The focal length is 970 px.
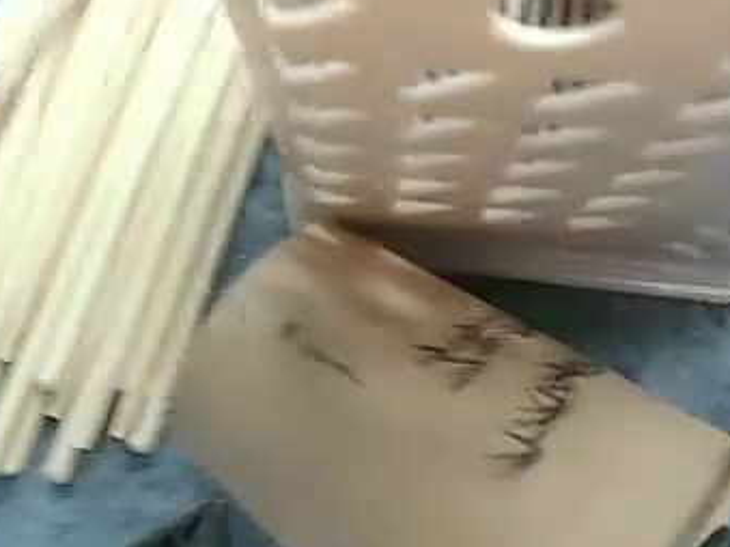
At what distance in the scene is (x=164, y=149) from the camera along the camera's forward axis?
22.2cm

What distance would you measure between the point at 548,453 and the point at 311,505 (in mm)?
42

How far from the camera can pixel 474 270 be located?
219 millimetres

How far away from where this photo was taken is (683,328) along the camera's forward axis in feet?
0.723

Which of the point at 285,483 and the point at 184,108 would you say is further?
the point at 184,108

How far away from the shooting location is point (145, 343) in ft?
0.698

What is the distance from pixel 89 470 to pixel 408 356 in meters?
0.090

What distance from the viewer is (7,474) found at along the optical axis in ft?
0.695

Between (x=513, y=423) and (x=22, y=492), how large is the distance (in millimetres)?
118

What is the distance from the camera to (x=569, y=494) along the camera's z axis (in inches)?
5.85

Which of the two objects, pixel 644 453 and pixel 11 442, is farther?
pixel 11 442

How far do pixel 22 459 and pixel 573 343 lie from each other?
0.412 feet

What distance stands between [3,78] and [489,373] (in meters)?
0.133

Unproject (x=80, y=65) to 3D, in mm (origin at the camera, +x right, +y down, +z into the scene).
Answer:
(-65, -48, 225)

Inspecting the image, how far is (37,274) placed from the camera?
0.214 m

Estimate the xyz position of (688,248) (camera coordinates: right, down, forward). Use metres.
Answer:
(0.063, -0.005, 0.196)

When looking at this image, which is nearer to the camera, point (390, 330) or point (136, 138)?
point (390, 330)

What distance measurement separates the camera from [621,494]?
14.8cm

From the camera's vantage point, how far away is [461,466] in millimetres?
153

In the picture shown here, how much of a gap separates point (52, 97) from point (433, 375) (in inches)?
4.70

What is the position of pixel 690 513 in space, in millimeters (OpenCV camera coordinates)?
(48, 36, 146)
